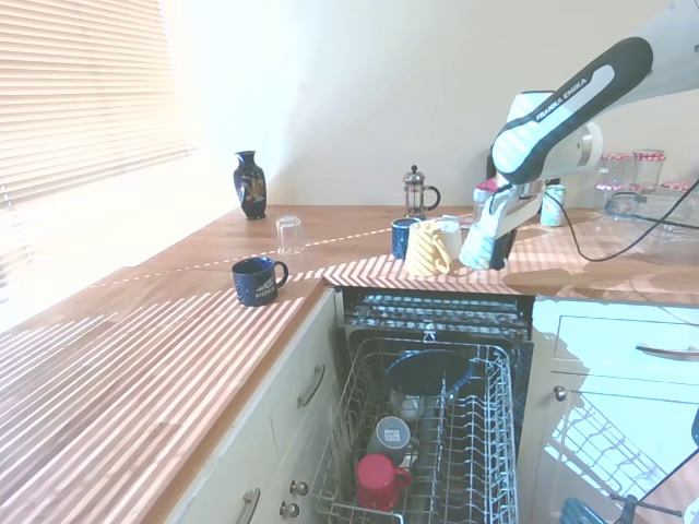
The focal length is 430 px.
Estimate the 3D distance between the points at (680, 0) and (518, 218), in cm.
42.5
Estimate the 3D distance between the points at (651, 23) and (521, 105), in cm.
24.2
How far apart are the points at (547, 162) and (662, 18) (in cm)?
21.2
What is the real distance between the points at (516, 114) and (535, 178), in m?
0.149
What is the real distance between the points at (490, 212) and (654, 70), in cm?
32.9
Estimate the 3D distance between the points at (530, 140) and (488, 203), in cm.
16.3
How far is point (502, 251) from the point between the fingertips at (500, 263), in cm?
3.9
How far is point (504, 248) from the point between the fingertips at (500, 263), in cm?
4.8
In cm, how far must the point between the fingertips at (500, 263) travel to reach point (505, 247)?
5.2
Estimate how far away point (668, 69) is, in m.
0.504
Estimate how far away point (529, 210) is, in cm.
88.1
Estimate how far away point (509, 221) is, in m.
0.829
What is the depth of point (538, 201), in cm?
90.3
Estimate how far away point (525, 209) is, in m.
0.867
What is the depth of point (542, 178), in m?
0.690
